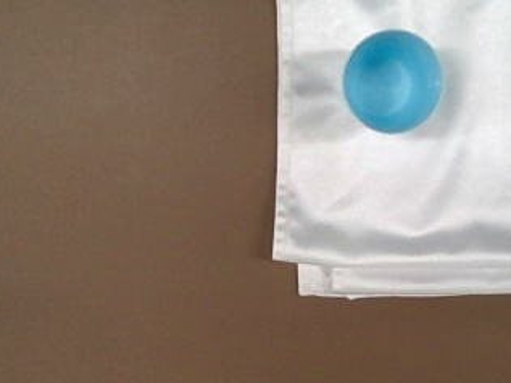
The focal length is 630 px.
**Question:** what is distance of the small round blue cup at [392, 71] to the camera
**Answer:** 45.2 cm

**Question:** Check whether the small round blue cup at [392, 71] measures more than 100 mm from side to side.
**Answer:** no

